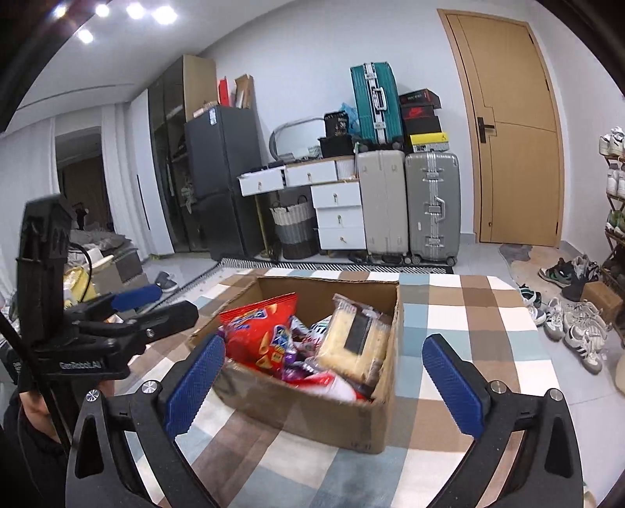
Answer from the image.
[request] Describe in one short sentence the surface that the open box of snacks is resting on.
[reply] The box rests on a surface covered with a checked cloth in brown, white and blue-grey.
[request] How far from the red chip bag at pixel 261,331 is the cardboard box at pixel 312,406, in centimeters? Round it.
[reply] 8 centimetres
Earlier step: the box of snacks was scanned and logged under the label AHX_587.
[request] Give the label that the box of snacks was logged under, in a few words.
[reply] AHX_587
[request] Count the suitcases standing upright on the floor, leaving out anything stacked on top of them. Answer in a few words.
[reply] Two suitcases
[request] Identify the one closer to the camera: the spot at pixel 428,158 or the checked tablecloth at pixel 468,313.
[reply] the checked tablecloth at pixel 468,313
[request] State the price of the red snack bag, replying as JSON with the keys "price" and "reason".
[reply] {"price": null, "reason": "The price can't be told from the photo."}
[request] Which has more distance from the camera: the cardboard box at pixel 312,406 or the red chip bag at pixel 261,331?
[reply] the red chip bag
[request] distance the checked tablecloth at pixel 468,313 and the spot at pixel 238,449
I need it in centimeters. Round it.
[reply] 39 centimetres
